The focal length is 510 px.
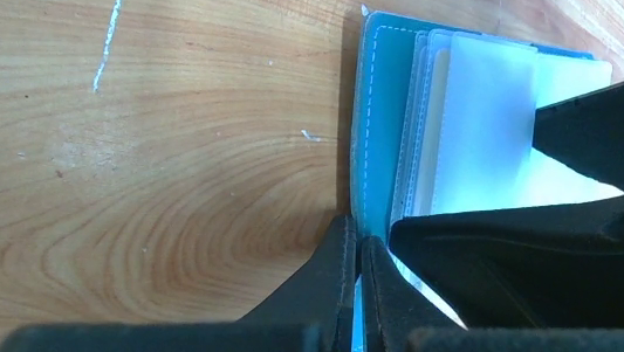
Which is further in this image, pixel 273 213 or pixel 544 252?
pixel 273 213

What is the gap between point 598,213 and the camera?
93 mm

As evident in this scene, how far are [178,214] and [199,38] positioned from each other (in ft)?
0.131

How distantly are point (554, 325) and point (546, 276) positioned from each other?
0.040 feet

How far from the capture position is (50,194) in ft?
0.334

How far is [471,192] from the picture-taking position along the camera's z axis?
6.89 inches

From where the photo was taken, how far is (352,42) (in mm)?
143

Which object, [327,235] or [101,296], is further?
[327,235]

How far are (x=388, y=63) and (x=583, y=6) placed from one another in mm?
146

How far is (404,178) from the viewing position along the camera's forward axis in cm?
15.5

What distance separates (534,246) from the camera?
103mm

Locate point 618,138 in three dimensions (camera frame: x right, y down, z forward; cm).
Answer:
(10.8, -1.3, 16.7)

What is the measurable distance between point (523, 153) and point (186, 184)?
0.437 ft

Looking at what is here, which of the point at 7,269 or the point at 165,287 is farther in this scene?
the point at 165,287

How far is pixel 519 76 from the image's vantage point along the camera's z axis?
0.180 meters

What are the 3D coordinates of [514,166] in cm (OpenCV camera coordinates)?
(7.9, -0.4, 18.9)

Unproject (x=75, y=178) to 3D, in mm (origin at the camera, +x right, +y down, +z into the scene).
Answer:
(-46, 0, 104)

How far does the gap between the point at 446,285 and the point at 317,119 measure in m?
0.058

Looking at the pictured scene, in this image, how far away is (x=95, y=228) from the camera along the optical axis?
0.354 feet

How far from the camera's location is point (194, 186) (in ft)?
0.394

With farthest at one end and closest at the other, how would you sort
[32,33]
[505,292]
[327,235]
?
[327,235] → [505,292] → [32,33]

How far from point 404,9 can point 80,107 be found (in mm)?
97

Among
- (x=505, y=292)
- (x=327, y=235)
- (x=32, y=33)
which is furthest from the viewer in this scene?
(x=327, y=235)
